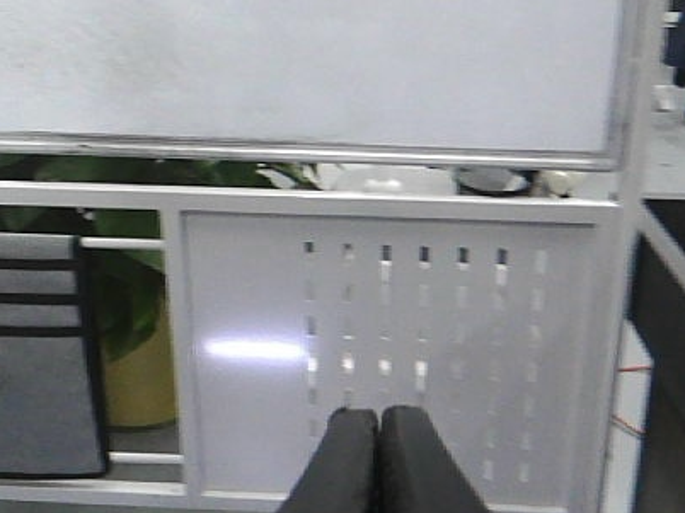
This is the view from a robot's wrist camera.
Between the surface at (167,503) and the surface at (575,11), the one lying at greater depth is the surface at (167,503).
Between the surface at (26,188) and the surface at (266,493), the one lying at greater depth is the surface at (266,493).
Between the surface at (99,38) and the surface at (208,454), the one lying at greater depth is the surface at (208,454).
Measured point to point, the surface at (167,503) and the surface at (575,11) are 69.9 centimetres apart.
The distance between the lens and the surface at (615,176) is 81.0 centimetres.
